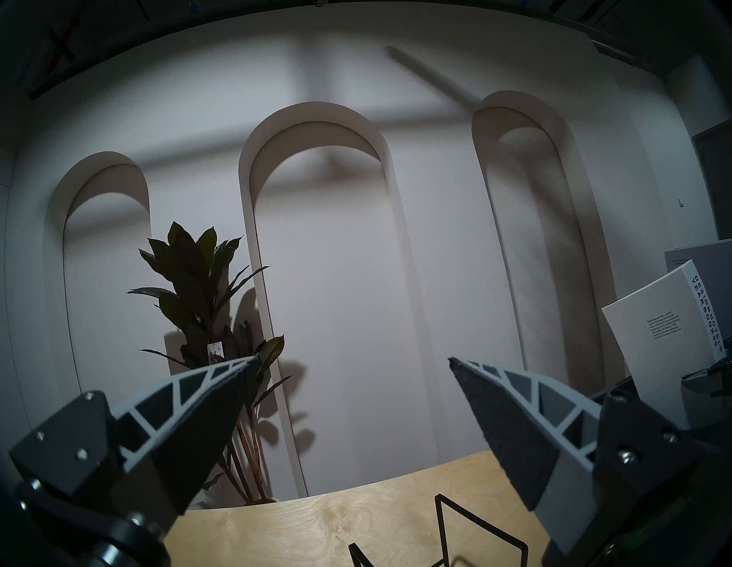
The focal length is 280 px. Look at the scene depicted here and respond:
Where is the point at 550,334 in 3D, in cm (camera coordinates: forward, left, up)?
(167.9, -117.6, -32.5)

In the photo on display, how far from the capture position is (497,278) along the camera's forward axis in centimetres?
146.2

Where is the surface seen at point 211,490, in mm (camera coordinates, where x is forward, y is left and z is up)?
(1205, 771, -1040)

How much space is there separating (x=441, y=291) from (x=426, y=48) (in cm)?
150.0

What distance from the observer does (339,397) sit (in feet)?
4.962

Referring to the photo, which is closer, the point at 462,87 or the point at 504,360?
the point at 504,360

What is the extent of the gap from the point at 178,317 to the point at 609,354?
247.5 cm

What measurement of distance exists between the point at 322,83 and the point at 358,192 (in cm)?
63.6

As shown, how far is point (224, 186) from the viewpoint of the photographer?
52.14 inches

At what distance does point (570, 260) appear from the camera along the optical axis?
68.18 inches

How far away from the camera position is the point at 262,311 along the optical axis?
4.507ft

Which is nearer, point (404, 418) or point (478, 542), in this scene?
point (478, 542)

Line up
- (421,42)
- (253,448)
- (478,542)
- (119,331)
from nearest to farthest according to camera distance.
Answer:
(478,542)
(253,448)
(119,331)
(421,42)

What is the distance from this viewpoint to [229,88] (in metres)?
1.363

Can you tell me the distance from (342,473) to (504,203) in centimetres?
189.1

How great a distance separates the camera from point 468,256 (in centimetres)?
145.2

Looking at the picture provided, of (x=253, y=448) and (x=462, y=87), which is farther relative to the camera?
(x=462, y=87)

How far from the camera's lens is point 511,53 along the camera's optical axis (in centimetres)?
160.8

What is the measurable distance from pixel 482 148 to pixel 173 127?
184.1cm

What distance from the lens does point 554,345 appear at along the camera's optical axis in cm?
167.8

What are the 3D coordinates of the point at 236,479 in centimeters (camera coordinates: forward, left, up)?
(117.2, 60.6, -92.6)

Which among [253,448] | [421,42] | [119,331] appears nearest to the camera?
[253,448]

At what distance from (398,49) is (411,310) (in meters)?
1.565
